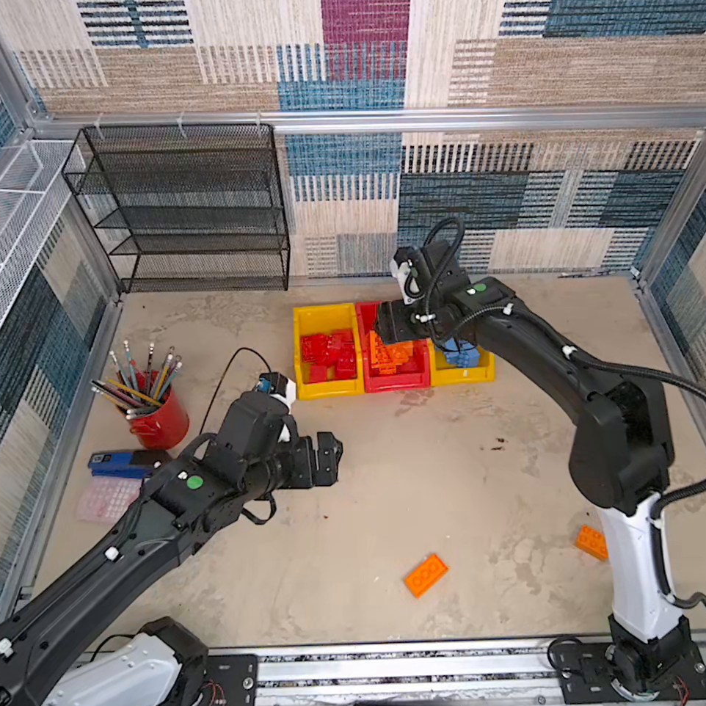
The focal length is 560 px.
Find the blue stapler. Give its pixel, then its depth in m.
(112, 464), 0.924 m
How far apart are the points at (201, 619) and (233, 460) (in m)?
0.38
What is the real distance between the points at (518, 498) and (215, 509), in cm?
55.4
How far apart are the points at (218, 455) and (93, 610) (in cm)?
18.1
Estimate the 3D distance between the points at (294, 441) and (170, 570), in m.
0.22
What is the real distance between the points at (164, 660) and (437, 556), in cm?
40.9
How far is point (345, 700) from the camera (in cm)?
74.1
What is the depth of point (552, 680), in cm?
76.5
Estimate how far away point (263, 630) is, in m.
0.80
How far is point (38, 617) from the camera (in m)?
0.43
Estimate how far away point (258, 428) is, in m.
0.59
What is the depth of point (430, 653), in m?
0.79
